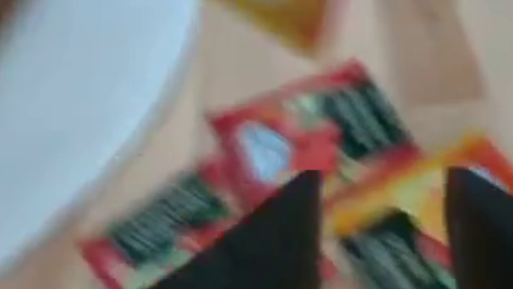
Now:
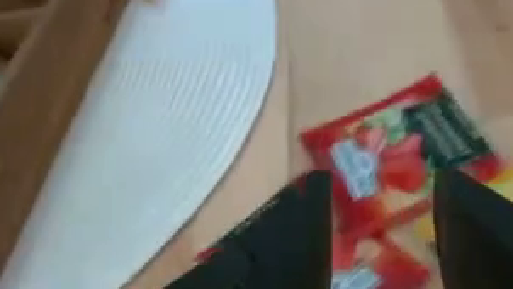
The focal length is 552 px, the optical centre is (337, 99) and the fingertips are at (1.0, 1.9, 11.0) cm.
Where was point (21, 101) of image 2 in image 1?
out of view
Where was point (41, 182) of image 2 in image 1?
out of view
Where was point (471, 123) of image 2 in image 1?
[391, 110]
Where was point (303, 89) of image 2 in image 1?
[215, 69]
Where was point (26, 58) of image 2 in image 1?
out of view
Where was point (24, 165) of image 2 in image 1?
out of view
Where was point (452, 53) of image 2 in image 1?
[378, 40]
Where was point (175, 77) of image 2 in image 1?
[79, 53]
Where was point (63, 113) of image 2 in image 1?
out of view
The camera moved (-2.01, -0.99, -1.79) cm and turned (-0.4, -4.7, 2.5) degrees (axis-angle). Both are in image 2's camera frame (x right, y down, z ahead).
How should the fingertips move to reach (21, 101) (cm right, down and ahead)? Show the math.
Match in image 1: out of view, so can't triangulate
Depth by eye ~ 28.4 cm
Right of the camera = (x - centre x) * depth / focal length = (21 - 337) * 28.4 / 552 = -16.3 cm
Down from the camera = (y - centre y) * depth / focal length = (101 - 99) * 28.4 / 552 = 0.1 cm
From the fingertips = (right, down, depth) - fingertips = (-16.3, 0.1, 28.4) - (1.0, 1.9, 11.0) = (-17.3, -1.8, 17.4) cm
Is that point where the fingertips would close? no
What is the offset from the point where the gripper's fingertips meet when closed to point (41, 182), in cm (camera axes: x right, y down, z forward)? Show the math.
Match in image 1: out of view, so can't triangulate
Depth by eye ~ 29.4 cm
Right of the camera ~ -15.9 cm
Down from the camera ~ 4.5 cm
From the fingertips = (right, down, depth) - fingertips = (-15.9, 4.5, 29.4) - (1.0, 1.9, 11.0) = (-16.9, 2.6, 18.4) cm
Is that point where the fingertips would close? no
